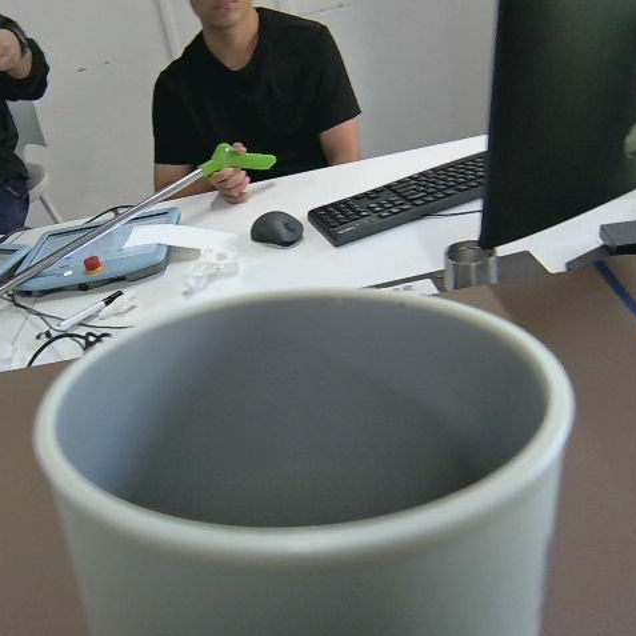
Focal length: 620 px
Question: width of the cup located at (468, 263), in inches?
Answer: 2.3

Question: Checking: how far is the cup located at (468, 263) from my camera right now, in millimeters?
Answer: 690

